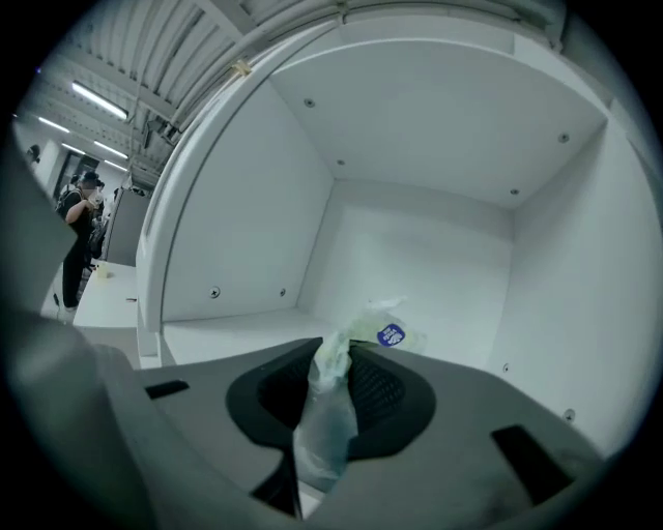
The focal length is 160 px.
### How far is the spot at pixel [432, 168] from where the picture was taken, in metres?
0.211 metres.

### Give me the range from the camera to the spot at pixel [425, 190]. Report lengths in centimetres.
26.5 centimetres.

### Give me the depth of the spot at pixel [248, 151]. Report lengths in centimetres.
14.7 centimetres.

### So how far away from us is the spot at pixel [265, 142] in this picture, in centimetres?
16.2 centimetres.

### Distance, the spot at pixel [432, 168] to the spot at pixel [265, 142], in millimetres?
257 millimetres.

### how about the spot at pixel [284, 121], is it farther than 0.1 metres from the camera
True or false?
True.

